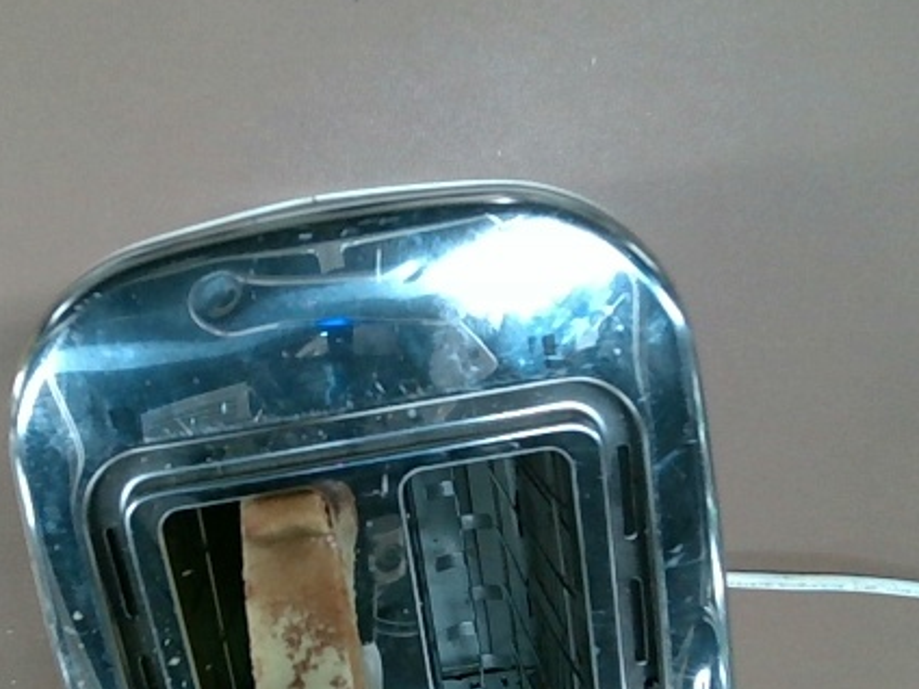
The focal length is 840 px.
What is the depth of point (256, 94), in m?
0.325
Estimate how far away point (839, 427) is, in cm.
36.2
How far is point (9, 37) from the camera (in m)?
0.319
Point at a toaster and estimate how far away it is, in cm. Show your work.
Location: (467, 354)
Endpoints: (41, 597), (717, 537)
Apparent size = √((717 - 41)² + (597 - 537)²) = 679 px
Real size ≈ 14.9 cm
Distance = focal length · real size / apparent size = 840 · 14.9 / 679 = 18.4 cm
